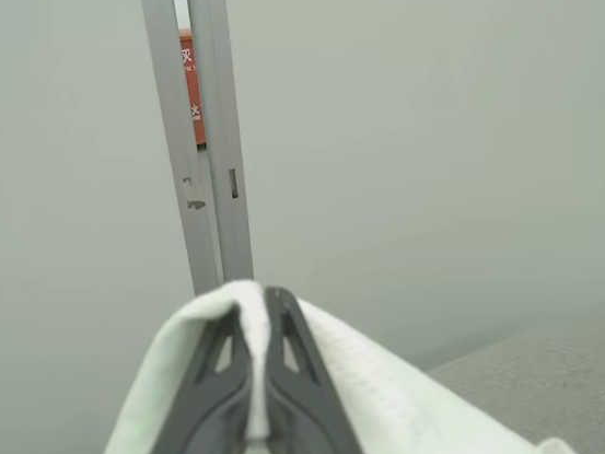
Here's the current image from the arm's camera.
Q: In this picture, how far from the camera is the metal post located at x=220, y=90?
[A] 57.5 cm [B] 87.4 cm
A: A
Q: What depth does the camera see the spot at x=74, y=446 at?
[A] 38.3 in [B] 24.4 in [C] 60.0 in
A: B
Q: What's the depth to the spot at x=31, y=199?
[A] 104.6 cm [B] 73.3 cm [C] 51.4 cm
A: C
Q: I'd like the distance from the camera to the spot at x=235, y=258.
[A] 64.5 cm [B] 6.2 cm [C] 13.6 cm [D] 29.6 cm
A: A
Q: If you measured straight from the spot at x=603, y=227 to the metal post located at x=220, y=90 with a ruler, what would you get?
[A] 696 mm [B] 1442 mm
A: A
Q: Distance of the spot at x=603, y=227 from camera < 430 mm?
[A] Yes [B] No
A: B
